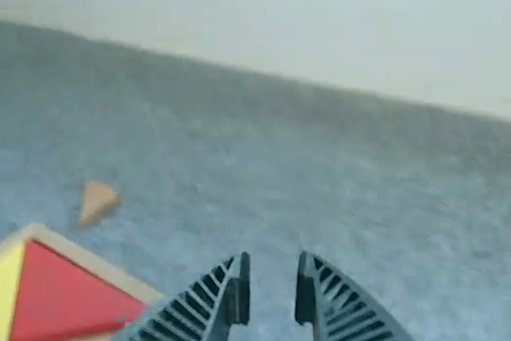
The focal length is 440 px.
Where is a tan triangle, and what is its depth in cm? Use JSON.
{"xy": [98, 201], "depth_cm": 28.9}
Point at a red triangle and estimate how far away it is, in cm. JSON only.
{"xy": [66, 300], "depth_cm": 22.4}
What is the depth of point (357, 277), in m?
0.268
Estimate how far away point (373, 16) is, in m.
0.425
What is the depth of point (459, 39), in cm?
42.0
